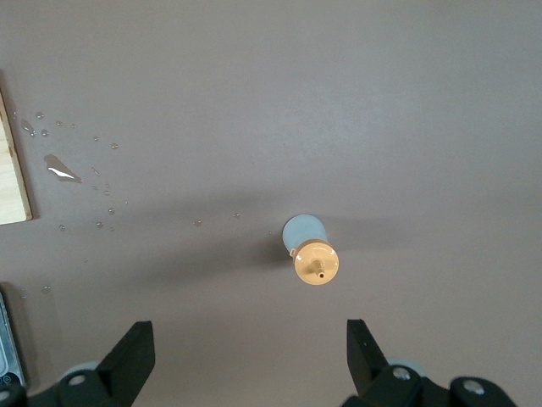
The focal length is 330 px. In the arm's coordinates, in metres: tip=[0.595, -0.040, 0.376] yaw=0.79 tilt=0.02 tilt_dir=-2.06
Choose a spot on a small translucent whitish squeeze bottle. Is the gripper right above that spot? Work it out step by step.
Small translucent whitish squeeze bottle: pixel (315, 258)
Where the gripper would land: (268, 213)
Error right in the picture: about 0.059 m
Error up in the picture: about -0.031 m
Picture right, in the arm's axes = (cos(yaw), sin(yaw)) = (cos(0.79), sin(0.79)) = (0.704, 0.710)
Picture up, in the arm's axes = (-sin(yaw), cos(yaw)) = (-0.710, 0.704)
Move = error right * picture right + error up * picture up = 0.059 * (0.704, 0.710) + (-0.031) * (-0.710, 0.704) = (0.064, 0.020) m
Target = tip + move = (0.595, -0.040) + (0.064, 0.020) = (0.659, -0.020) m
Length of the move = sqrt(0.064^2 + 0.020^2) = 0.067 m
Lined up (within 0.02 m)? 0.067 >= 0.02, so no
